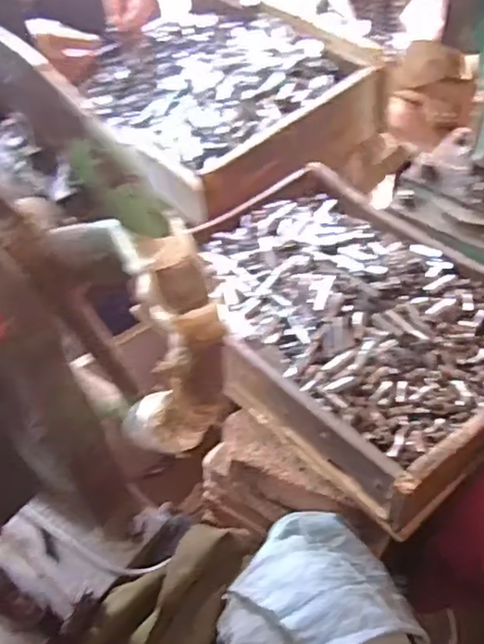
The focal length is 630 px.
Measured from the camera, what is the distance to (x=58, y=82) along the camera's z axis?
1.220 feet

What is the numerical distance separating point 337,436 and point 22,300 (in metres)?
0.31

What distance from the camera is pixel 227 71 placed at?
1.08 meters

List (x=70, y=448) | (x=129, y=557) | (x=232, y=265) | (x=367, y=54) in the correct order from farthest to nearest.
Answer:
(x=367, y=54), (x=232, y=265), (x=129, y=557), (x=70, y=448)

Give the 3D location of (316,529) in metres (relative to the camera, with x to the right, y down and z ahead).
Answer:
(0.080, 0.225, 0.645)

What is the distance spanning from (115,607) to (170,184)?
0.65 meters

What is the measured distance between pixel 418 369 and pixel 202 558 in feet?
0.97

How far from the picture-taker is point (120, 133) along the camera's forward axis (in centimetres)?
109.6

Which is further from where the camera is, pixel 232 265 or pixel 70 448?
pixel 232 265

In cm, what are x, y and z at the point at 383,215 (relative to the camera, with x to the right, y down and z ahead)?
(19.2, -13.7, 86.4)

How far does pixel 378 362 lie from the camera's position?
668mm

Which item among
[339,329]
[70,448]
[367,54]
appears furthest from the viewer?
[367,54]

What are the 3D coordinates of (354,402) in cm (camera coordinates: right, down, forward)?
(11.9, 8.6, 64.4)

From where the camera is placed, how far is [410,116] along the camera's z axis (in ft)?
6.06

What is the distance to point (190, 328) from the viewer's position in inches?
16.04

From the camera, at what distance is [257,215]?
2.833 feet

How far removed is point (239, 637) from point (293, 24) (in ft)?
3.23

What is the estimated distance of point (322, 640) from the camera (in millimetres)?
495

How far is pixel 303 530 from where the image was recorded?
64.4cm

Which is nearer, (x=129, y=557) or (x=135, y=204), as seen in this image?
(x=135, y=204)

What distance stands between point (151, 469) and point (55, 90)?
88.5cm

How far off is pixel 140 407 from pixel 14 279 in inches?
5.78

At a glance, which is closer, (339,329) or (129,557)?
(129,557)
